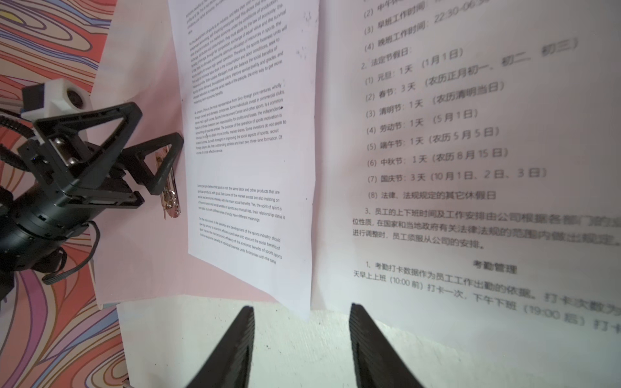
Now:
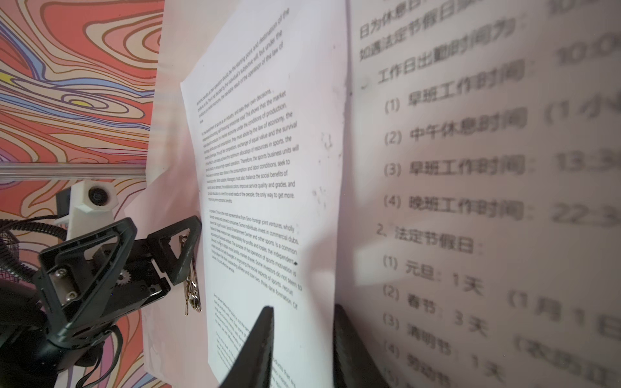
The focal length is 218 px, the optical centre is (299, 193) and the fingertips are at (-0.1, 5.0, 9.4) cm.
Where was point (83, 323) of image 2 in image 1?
[85, 185]
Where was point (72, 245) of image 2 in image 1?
[72, 119]
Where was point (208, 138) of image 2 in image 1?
[197, 45]
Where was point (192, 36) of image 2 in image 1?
out of view
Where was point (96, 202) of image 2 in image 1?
[74, 103]
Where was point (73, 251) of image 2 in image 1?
[73, 125]
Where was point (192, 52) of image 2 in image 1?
out of view
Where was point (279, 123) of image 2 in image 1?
[271, 14]
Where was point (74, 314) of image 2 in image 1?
[80, 173]
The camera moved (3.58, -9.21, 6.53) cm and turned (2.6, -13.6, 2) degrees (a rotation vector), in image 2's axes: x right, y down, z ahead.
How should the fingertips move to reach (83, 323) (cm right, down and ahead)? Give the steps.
Same point in image 1: (85, 185)
Lens distortion: small
With the camera's turn undone = (85, 185) rotated by (-2.6, 13.6, -2) degrees = (169, 201)
Parallax in y = 201 - 323 = -122 px
Pixels from centre = 201 - 193 = 8 px
Depth = (focal length × move down - pixels from centre × move ahead) / parallax = (218 × (-9.21) - 8 × 6.53) / (-122) = (-2007.78 - 52.24) / (-122) = -2060.02 / (-122) = 16.9 cm
Right of the camera ≈ -16.8 cm
Down from the camera ≈ 9.4 cm
From the fingertips = (right, down, depth) - fingertips = (-16.8, 9.4, 16.9) - (-0.1, 5.0, 9.4) = (-16.7, 4.4, 7.5) cm
Between the fingers? no
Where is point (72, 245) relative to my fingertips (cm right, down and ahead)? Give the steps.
Same point in image 1: (72, 119)
Lens distortion: small
With the camera's turn undone = (72, 119) rotated by (-2.6, 13.6, -2) degrees = (160, 148)
Parallax in y = 148 - 245 = -97 px
Pixels from centre = 148 - 193 = -45 px
Depth = (focal length × move down - pixels from centre × move ahead) / parallax = (218 × (-9.21) - (-45) × 6.53) / (-97) = (-2007.78 - (-293.85)) / (-97) = -1713.93 / (-97) = 17.7 cm
Right of the camera ≈ -18.5 cm
Down from the camera ≈ 4.0 cm
From the fingertips = (right, down, depth) - fingertips = (-18.5, 4.0, 17.7) - (-0.1, 5.0, 9.4) = (-18.4, -1.0, 8.3) cm
Between the fingers? no
